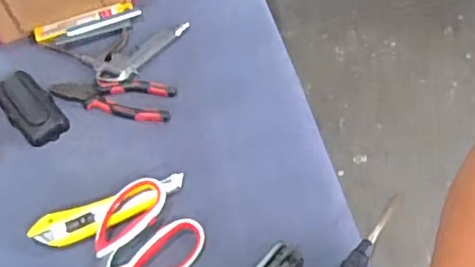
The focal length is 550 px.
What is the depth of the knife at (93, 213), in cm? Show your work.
Edges: (26, 233), (182, 185)
Actual size across the line of sight: about 18.2 cm
Apparent size = sqrt((182 - 26)^2 + (233 - 185)^2) = 163 px
Distance = focal length * actual size / apparent size = 550 * 18.2 / 163 = 61.4 cm
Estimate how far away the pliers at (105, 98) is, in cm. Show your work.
Edges: (52, 96), (168, 111)
Actual size across the line of sight: about 15.1 cm
Apparent size = sqrt((168 - 52)^2 + (111 - 96)^2) = 117 px
Distance = focal length * actual size / apparent size = 550 * 15.1 / 117 = 71.0 cm
